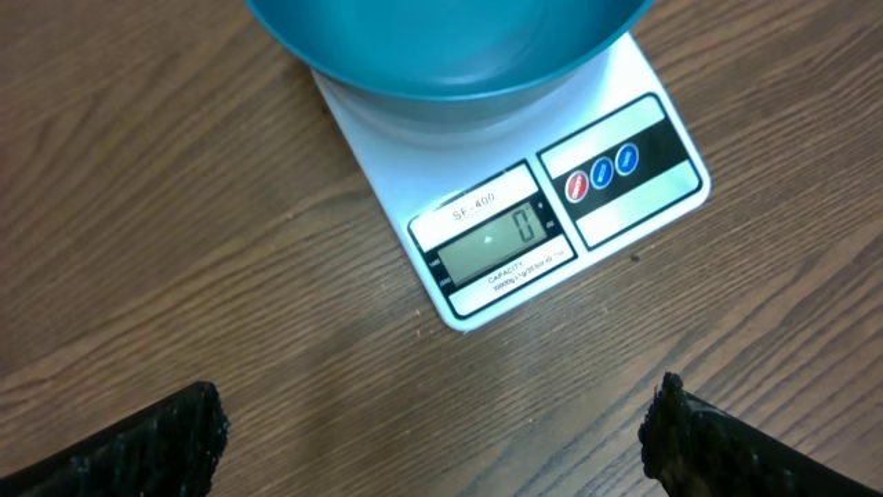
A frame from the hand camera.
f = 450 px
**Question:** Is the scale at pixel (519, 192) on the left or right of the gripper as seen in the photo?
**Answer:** Right, as far as I can tell.

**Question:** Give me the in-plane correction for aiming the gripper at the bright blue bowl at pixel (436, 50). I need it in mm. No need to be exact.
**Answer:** Go 3 mm left and 63 mm up.

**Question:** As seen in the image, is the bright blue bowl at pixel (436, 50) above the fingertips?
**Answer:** Yes.

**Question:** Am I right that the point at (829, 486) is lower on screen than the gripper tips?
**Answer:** Yes.

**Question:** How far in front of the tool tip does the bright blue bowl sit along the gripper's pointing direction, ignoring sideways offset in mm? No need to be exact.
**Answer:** Approximately 166 mm.

